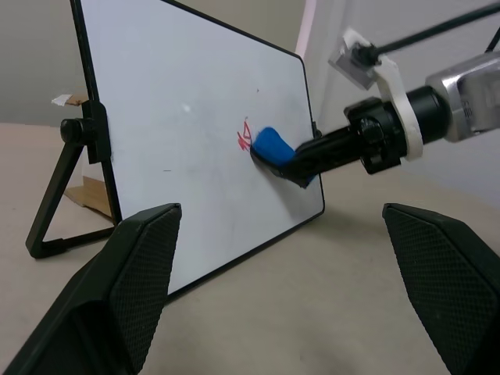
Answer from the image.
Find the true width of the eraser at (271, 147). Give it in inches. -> 1.4 in
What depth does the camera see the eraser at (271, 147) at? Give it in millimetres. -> 275 mm
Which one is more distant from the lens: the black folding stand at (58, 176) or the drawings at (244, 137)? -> the drawings
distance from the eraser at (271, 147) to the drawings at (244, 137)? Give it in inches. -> 1.0 in
